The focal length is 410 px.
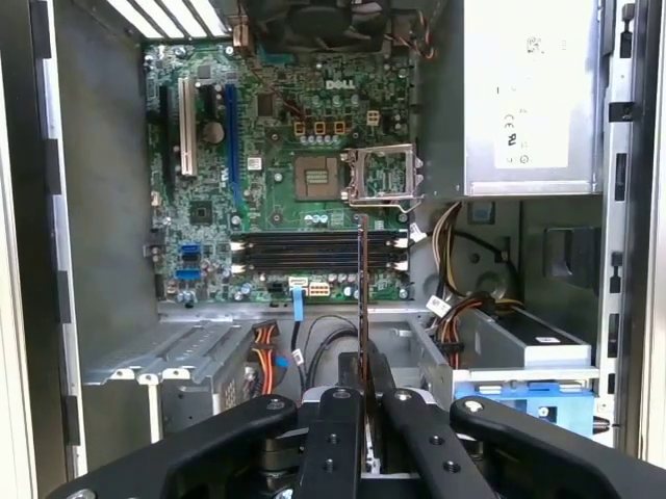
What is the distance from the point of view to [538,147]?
23.8 centimetres

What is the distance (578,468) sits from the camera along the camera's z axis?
0.081m

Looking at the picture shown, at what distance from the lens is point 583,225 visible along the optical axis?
26.6 cm

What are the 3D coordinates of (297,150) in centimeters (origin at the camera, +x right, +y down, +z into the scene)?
(-3.4, -9.6, 37.9)

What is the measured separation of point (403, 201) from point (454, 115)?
125mm

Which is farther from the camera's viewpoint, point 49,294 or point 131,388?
point 131,388

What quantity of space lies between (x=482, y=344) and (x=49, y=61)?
34.5cm

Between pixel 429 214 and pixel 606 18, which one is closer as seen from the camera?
pixel 606 18

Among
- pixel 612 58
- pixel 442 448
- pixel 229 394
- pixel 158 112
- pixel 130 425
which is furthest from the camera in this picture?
pixel 158 112

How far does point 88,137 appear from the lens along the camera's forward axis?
0.298 metres

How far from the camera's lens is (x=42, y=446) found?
0.805 feet

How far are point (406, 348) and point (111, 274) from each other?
0.269 m

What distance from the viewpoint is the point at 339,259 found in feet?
1.252

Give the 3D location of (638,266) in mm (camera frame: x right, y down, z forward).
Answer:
(172, 7, 230)

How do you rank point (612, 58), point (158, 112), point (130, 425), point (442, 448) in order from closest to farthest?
point (442, 448) → point (612, 58) → point (130, 425) → point (158, 112)

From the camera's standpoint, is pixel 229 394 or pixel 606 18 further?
pixel 229 394

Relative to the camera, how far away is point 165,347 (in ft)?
1.038

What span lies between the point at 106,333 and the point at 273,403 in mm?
243

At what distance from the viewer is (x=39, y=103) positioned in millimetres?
228

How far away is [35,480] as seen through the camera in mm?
244

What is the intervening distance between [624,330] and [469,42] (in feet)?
0.621

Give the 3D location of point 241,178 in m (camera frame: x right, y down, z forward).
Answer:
(-0.086, -0.071, 0.382)

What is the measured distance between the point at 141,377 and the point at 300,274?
170mm
